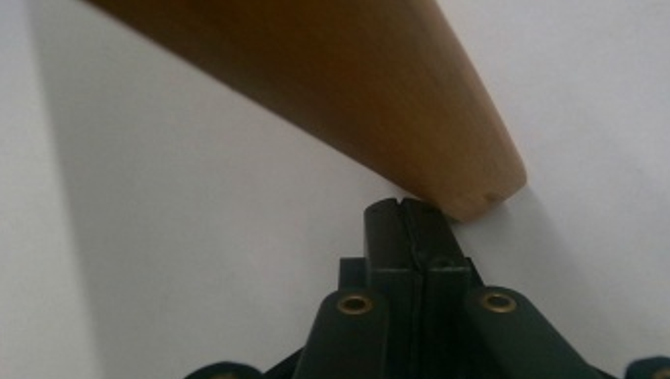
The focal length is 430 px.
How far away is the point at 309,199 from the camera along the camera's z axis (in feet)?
0.41

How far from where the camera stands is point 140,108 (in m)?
0.15

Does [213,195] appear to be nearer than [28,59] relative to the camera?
Yes

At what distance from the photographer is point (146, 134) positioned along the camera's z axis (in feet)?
0.48

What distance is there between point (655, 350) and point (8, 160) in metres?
0.20

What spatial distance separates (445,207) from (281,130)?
0.217 feet

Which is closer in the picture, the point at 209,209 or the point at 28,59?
the point at 209,209

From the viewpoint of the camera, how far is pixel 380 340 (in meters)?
0.06

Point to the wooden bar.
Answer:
(342, 75)

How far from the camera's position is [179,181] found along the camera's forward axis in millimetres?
135

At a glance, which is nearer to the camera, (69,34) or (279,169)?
(279,169)

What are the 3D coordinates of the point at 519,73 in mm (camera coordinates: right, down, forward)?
(59, -37, 134)

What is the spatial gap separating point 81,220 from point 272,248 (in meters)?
0.06

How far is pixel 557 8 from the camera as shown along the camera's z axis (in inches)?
5.61

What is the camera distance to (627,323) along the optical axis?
9.9 cm

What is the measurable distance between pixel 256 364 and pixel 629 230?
104 millimetres

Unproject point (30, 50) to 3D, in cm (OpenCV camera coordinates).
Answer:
(-11.5, -5.3, 17.1)

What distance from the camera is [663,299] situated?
0.10 meters
